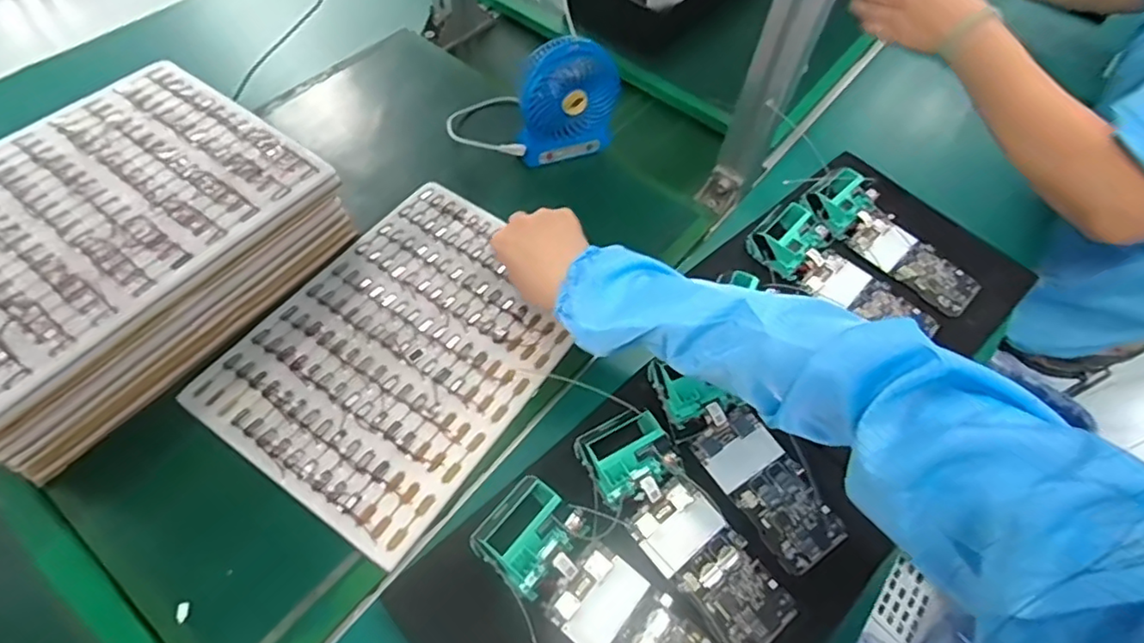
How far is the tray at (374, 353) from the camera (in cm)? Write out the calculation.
Edge pixels: (497, 218), (276, 483)
Actual size ≈ 31.0 cm
Apparent size = √((497 − 276)² + (483 − 218)²) = 345 px
Focal length ≈ 600 px
Distance = focal length × actual size / apparent size = 600 × 31.0 / 345 = 53.9 cm
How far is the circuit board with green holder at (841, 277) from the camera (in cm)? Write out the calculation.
Edge pixels: (764, 284), (933, 335)
Actual size ≈ 18.1 cm
Apparent size = √((933 − 764)² + (335 − 284)²) = 177 px
Distance = focal length × actual size / apparent size = 600 × 18.1 / 177 = 61.4 cm
